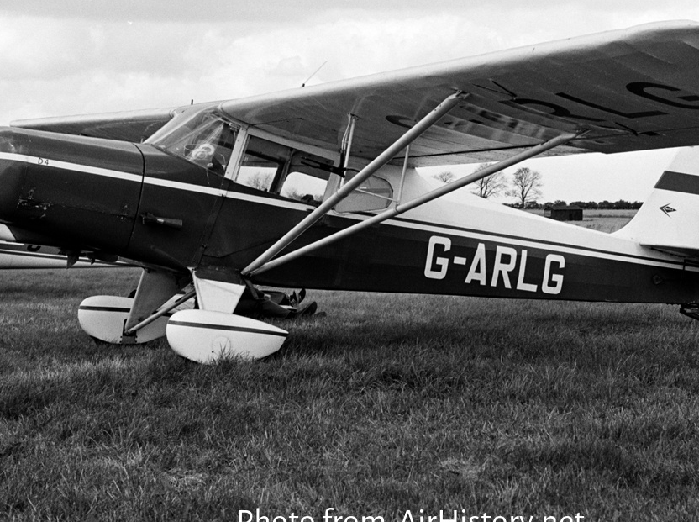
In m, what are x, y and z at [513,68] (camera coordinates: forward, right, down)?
(4.61, 1.04, -1.22)

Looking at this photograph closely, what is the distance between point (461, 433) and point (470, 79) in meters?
2.44

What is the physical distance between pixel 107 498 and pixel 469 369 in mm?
2716

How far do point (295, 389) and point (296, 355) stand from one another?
0.98 m

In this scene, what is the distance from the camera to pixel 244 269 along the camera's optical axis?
613 centimetres

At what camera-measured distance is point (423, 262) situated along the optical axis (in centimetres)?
677

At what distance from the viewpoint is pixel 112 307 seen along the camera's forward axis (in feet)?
21.1

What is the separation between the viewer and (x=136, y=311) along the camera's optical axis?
6392 millimetres

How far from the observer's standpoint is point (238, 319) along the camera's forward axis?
526 centimetres

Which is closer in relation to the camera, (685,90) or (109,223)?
(685,90)

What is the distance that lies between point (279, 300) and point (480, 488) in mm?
6525

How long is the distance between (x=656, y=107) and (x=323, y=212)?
8.32ft

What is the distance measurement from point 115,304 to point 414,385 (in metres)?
3.03

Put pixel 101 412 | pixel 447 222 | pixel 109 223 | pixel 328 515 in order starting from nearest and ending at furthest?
pixel 328 515 → pixel 101 412 → pixel 109 223 → pixel 447 222

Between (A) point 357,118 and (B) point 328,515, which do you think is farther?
(A) point 357,118

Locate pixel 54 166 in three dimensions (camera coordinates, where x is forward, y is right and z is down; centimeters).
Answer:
(525, -202, -65)

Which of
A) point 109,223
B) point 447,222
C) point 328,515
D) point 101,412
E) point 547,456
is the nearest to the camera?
point 328,515

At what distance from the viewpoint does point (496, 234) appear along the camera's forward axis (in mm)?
7013

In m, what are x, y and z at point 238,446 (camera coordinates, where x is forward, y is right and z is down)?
(3.48, -0.50, 0.84)

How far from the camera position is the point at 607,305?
9.57m

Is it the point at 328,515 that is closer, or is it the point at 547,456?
the point at 328,515

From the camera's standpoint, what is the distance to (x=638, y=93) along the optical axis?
183 inches

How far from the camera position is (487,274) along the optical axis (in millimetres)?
6938
